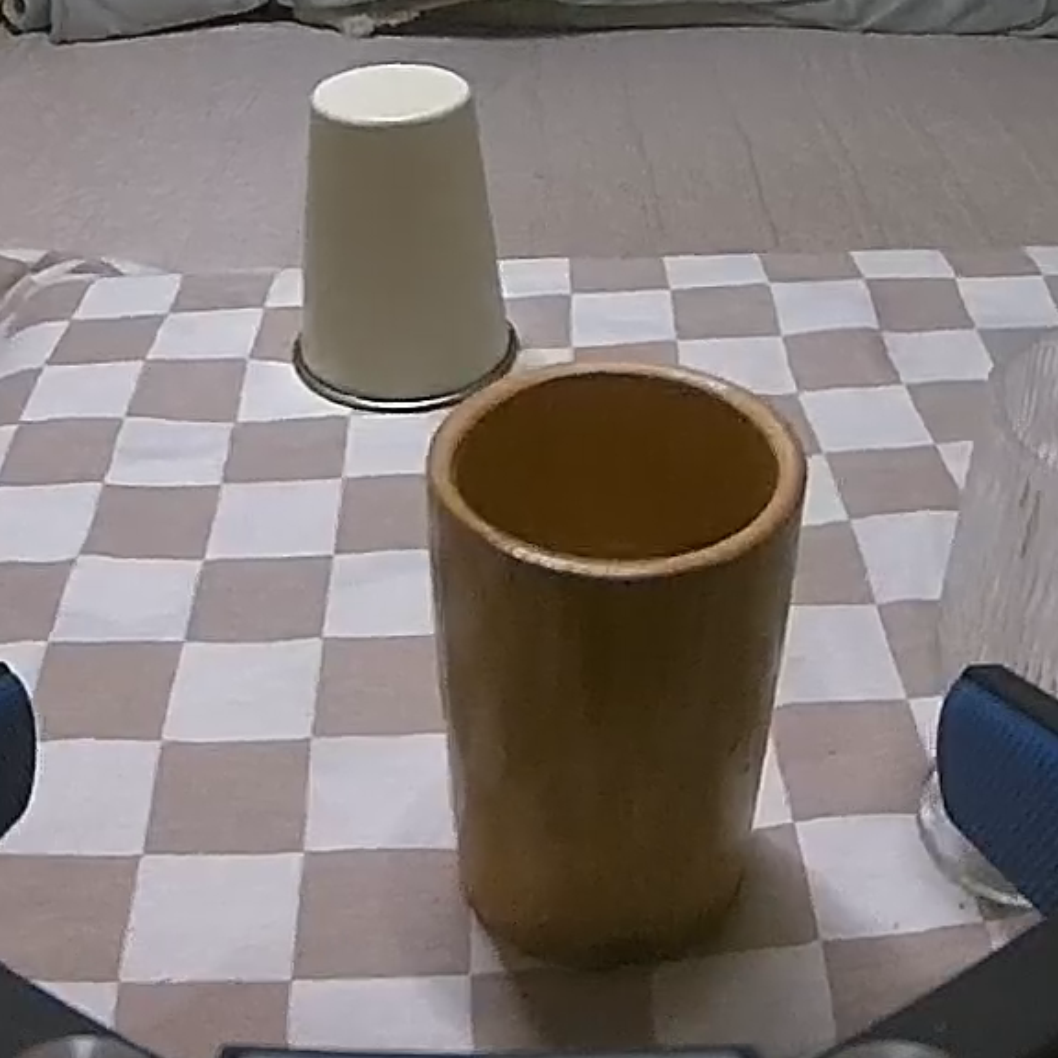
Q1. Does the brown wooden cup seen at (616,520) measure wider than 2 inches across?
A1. Yes.

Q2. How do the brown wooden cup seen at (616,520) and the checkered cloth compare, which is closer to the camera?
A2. The brown wooden cup.

